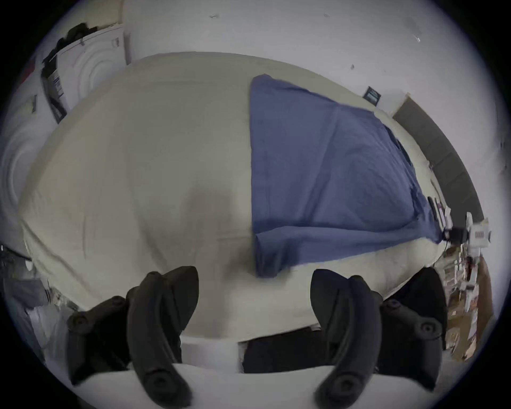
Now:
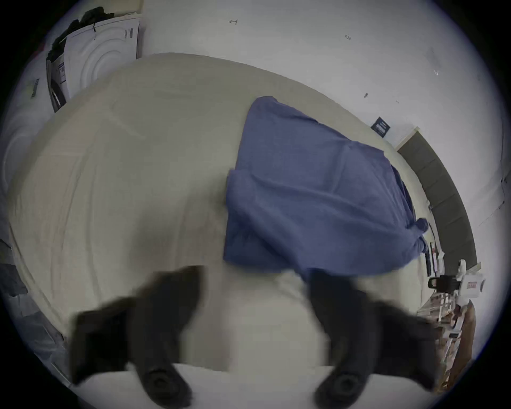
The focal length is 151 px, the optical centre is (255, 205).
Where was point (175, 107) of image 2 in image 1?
[187, 89]
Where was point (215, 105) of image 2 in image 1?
[220, 85]
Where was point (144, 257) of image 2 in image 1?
[186, 181]
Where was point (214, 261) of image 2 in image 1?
[242, 177]
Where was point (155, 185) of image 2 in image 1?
[188, 136]
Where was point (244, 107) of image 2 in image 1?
[243, 84]
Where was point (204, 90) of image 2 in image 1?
[207, 76]
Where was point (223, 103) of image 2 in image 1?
[226, 83]
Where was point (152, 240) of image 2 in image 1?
[191, 169]
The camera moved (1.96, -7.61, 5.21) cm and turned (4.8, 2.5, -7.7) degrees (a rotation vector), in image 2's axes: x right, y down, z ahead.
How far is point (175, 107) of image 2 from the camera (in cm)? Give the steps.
Match in image 1: (187, 89)
Lens distortion: too large to triangulate
Depth ≈ 22.0 cm
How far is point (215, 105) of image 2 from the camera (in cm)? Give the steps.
Match in image 1: (220, 85)
Lens distortion: too large to triangulate
Depth ≈ 25.5 cm
